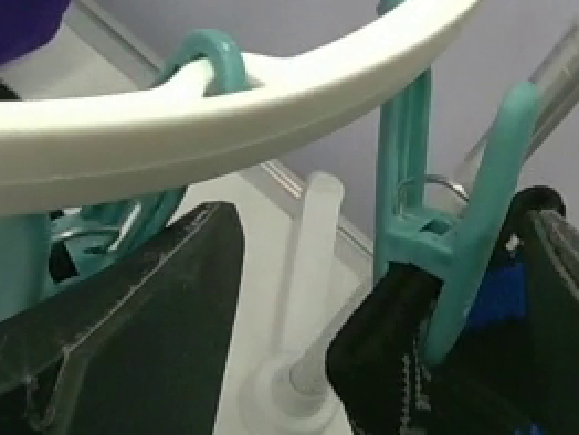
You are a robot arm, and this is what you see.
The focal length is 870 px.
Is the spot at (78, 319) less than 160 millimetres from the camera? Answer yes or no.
yes
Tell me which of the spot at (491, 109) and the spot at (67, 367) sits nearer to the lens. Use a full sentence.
Of the spot at (491, 109) and the spot at (67, 367), the shallower in depth is the spot at (67, 367).
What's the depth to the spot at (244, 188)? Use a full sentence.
Relative to the camera, the spot at (244, 188) sits at a depth of 679 millimetres.
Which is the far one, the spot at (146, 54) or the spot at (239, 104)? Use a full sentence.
From the camera's viewpoint, the farther of the spot at (146, 54) and the spot at (239, 104) is the spot at (146, 54).
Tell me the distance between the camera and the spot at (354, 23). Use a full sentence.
Seen from the camera, the spot at (354, 23) lies at a depth of 632 millimetres.
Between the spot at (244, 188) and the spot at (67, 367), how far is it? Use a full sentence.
Measured in 3D, the distance from the spot at (67, 367) to the spot at (244, 188) is 594 millimetres.
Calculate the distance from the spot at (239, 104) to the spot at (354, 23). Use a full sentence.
Measured point to point, the spot at (239, 104) and the spot at (354, 23) are 543 millimetres apart.
